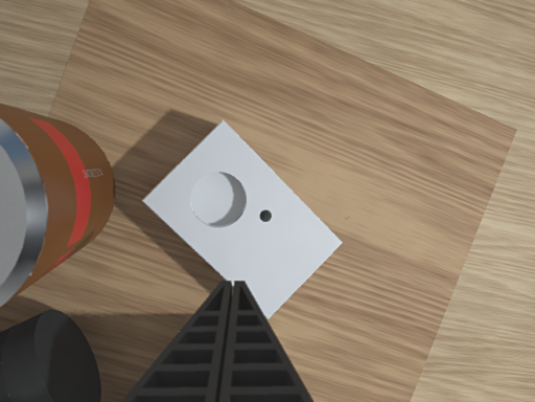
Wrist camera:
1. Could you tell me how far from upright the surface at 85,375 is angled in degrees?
0
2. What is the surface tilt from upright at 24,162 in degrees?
45
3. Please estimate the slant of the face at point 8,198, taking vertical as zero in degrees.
90
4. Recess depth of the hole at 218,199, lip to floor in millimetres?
7
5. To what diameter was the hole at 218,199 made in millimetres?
28
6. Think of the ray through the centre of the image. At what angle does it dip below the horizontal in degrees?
80
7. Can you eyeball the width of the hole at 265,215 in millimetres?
6
